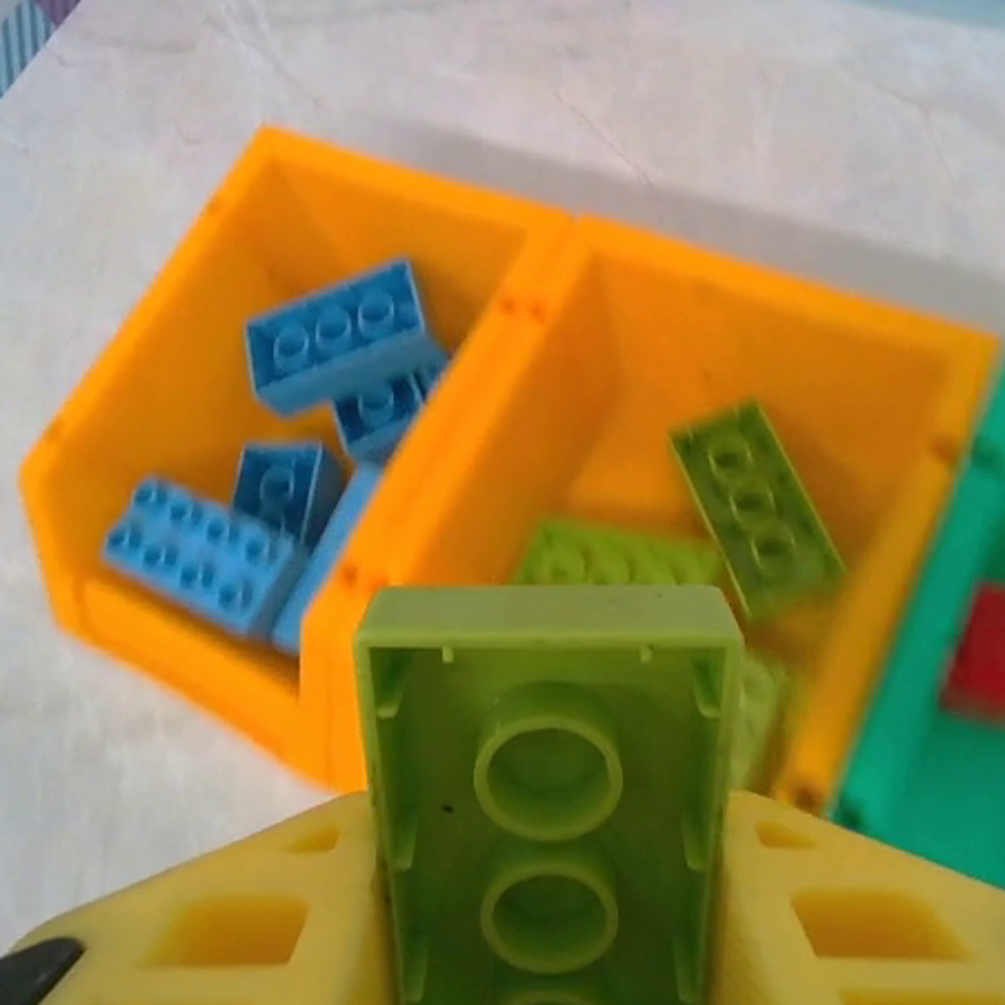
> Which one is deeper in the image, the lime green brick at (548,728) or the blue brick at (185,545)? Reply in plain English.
Seen from the camera, of the blue brick at (185,545) and the lime green brick at (548,728) the further one is the blue brick.
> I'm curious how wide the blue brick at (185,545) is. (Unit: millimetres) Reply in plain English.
In reality, the blue brick at (185,545) is 32 millimetres wide.
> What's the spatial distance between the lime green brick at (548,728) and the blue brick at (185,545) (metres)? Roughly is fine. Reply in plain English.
Measured in 3D, the distance from the lime green brick at (548,728) to the blue brick at (185,545) is 0.23 metres.
